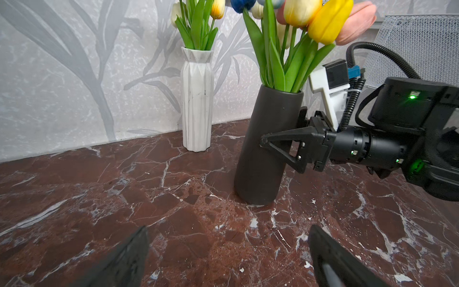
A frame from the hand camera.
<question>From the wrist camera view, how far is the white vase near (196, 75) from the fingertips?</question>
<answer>That's about 13.2 in.</answer>
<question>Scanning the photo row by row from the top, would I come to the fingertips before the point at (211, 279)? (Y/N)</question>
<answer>Y.</answer>
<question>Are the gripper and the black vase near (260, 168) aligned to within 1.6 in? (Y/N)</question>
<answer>N</answer>
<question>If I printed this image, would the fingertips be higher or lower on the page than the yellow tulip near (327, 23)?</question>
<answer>The fingertips are lower in the image.</answer>
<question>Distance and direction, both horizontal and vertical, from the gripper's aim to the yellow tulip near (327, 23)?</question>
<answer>Jog 4.6 in right and 4.7 in up.</answer>
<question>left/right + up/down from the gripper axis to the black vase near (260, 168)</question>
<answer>Move the gripper 2.3 in right and 3.1 in down.</answer>
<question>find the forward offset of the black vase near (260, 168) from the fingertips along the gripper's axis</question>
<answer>Roughly 6.9 in ahead of the tips.</answer>
